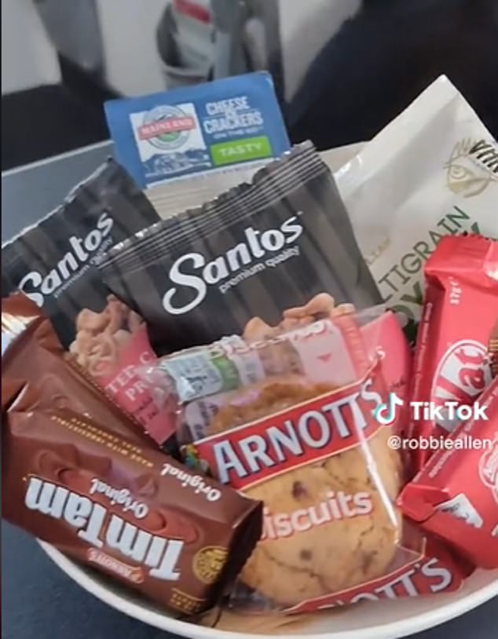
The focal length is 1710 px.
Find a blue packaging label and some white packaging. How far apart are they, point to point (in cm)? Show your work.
Blue packaging label: at (198, 129), depth ≈ 84.5 cm
White packaging: at (420, 191), depth ≈ 76.2 cm
Difference in the image plane ≈ 10.8 cm
Depth difference = 84.5 - 76.2 = 8.3 cm
Straight-line distance = √(difference in the image plane² + depth difference²) = √(10.8² + 8.3²) = 13.6 cm
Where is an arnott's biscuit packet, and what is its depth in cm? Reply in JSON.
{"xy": [319, 478], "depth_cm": 66.4}
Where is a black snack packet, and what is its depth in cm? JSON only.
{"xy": [242, 257], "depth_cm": 71.8}
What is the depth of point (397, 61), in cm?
91.6
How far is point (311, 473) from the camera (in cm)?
66.5
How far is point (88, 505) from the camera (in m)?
0.66
